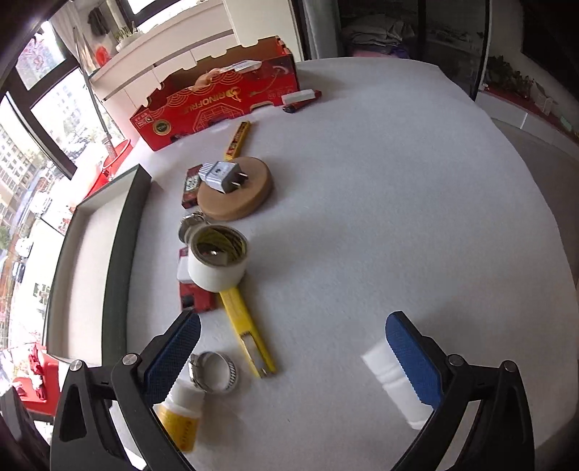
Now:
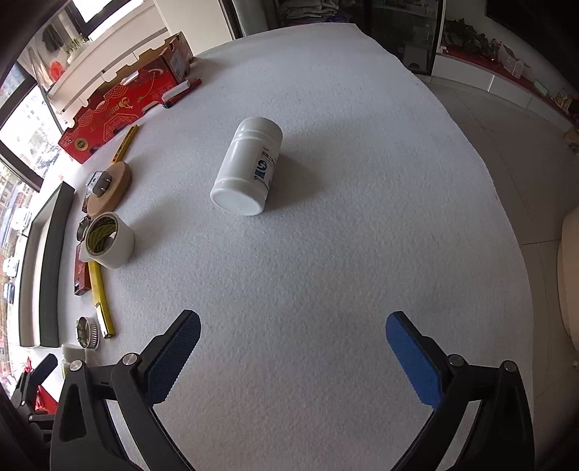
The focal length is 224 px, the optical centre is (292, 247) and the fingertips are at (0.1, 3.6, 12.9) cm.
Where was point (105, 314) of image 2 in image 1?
[261, 348]
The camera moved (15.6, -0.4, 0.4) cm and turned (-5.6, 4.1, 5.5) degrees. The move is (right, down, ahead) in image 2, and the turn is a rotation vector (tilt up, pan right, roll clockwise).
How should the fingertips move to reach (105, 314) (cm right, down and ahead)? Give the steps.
Match in image 1: (261, 348)
Lens distortion: too large to triangulate
Depth ≈ 15.3 cm
Right of the camera ≈ -18.2 cm
Down from the camera ≈ 6.5 cm
From the fingertips = (right, down, depth) − fingertips = (-18.2, 6.5, 15.3) − (0.1, 3.6, 12.9) = (-18.3, 2.9, 2.4) cm
If I closed now, would that point be between the fingertips? no
